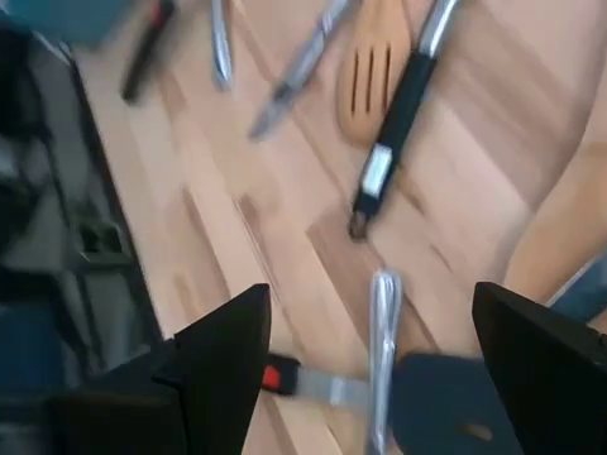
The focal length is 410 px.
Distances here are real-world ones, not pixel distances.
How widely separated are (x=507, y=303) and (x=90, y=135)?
540 millimetres

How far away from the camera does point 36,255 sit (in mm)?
2550

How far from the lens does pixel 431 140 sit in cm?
25.4

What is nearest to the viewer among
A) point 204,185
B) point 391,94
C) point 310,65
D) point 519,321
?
point 519,321

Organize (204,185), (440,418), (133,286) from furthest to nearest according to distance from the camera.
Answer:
(133,286) → (204,185) → (440,418)

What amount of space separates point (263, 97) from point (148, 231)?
0.599ft

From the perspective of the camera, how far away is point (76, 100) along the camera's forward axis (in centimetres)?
55.0

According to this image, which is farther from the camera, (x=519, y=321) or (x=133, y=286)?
(x=133, y=286)

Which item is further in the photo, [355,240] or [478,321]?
[355,240]

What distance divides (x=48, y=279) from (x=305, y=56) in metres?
2.517

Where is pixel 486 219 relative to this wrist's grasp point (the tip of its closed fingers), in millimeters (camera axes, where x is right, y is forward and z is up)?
(86, 120, 24)

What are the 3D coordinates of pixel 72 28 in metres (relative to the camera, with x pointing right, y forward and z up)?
(-0.264, 0.491, 0.229)

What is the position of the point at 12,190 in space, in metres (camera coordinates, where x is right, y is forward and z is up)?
(-1.812, 2.697, 0.233)

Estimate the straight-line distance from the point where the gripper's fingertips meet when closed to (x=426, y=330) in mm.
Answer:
152

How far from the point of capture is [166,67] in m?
0.440

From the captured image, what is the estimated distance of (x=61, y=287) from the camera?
2325 mm

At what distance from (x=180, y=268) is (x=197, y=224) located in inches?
1.81

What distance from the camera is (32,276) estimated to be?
92.43 inches

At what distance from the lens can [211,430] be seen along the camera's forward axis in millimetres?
69

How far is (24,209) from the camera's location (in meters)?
2.666

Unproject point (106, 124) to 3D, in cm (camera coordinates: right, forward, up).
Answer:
(-22.8, 49.6, 12.0)

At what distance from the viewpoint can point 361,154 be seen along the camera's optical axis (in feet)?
0.931

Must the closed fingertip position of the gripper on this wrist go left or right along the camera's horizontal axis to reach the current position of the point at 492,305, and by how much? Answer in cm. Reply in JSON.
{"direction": "right", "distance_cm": 2.3}

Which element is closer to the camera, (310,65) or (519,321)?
(519,321)

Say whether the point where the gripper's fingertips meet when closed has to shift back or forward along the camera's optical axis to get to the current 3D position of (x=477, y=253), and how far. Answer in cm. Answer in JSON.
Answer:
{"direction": "forward", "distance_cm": 12.2}

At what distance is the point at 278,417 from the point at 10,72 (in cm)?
78.0

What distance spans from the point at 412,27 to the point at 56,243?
8.601 feet
